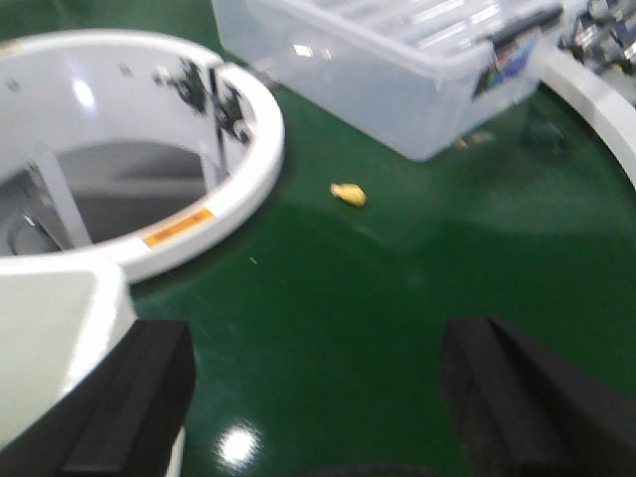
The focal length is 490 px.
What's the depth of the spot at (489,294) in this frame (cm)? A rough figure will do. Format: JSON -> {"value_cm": 57}
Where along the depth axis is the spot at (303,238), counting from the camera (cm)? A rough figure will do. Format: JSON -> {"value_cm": 63}
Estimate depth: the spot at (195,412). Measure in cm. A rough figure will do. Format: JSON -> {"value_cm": 46}
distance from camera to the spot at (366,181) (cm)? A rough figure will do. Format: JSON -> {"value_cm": 71}
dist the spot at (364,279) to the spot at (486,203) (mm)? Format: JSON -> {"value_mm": 222}
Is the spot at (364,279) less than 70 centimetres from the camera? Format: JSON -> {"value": true}
